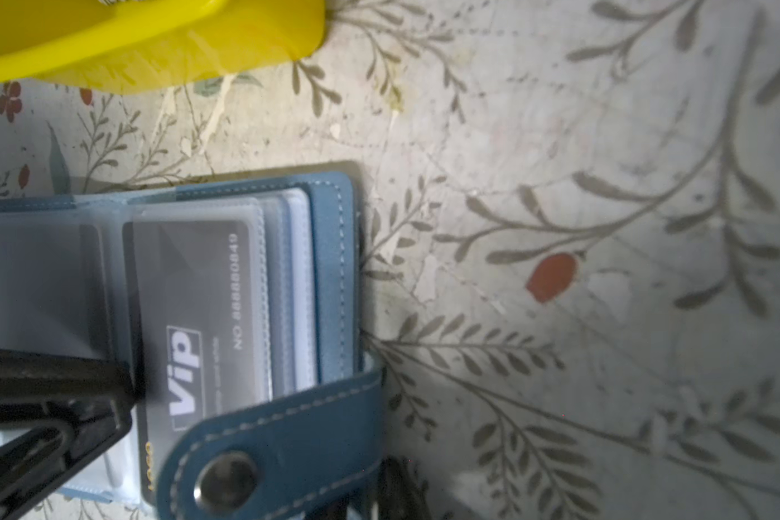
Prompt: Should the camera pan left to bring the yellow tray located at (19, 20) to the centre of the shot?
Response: yes

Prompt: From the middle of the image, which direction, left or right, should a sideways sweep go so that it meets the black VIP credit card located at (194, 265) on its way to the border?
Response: left

